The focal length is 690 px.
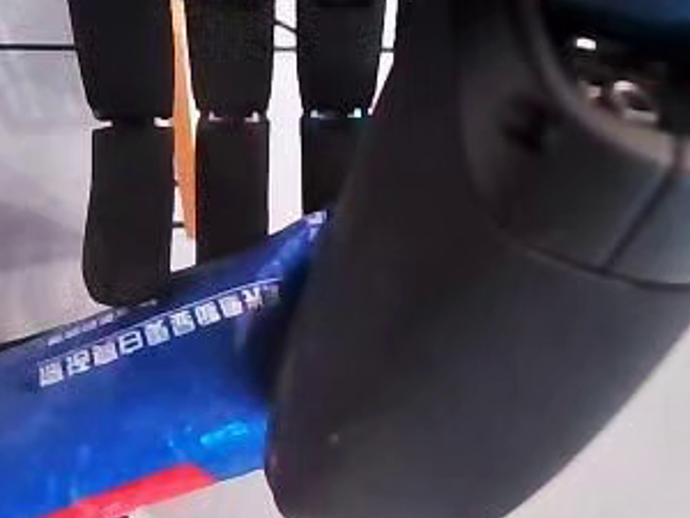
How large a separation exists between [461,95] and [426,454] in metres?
0.039

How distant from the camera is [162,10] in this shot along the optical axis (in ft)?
0.406

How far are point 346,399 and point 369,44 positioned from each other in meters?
0.078

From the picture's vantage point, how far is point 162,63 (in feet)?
0.429

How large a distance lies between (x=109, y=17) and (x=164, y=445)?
7.6 centimetres

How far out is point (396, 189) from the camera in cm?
6.2

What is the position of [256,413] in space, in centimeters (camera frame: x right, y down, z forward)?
(-1.5, 2.5, 11.4)

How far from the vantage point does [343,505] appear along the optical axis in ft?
0.288

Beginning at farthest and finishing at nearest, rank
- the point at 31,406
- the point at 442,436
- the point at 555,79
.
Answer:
the point at 31,406 > the point at 442,436 > the point at 555,79

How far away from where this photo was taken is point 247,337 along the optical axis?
11.5 cm

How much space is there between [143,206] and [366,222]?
0.077 m

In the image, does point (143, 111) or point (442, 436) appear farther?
point (143, 111)

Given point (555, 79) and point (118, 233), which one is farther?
point (118, 233)

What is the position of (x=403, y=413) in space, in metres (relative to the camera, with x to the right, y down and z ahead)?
(0.006, 0.015, 0.072)

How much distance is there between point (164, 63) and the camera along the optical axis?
13.1cm

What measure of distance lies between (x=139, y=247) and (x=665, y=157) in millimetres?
102

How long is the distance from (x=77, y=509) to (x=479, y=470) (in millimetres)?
75

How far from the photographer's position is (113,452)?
115 millimetres

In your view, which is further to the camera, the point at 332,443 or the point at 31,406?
the point at 31,406

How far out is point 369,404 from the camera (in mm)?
75

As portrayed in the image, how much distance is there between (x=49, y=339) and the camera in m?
0.127

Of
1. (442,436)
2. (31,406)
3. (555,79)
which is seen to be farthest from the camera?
(31,406)

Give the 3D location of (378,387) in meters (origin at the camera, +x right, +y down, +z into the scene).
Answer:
(0.003, 0.013, 0.073)
